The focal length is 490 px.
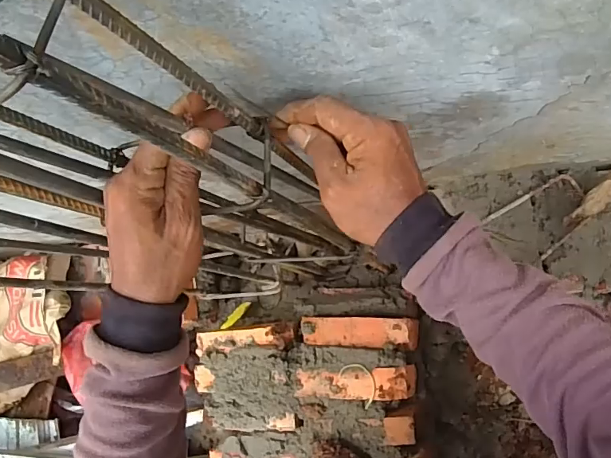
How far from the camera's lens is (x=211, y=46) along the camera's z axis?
0.287 metres

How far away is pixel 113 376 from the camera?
0.908 ft

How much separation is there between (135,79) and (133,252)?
4.90 inches

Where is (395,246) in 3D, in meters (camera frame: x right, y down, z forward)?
(0.058, 0.011, 0.315)

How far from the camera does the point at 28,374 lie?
77.6 cm

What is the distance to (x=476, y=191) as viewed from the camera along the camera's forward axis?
629 millimetres

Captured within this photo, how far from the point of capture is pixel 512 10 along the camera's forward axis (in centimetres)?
25.2

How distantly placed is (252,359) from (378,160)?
45.8 cm

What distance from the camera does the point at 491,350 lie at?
30.3cm

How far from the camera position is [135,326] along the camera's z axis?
28.1 cm

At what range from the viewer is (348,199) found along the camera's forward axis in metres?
0.320

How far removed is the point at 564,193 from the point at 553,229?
0.171 feet

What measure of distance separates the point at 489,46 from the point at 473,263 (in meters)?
0.145

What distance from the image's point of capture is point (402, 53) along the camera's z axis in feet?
1.003

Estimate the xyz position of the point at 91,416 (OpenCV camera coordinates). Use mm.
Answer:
(-143, 121, 285)

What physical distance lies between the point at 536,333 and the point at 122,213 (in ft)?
0.862

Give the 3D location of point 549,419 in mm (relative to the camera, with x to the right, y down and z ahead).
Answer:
(157, 122, 271)
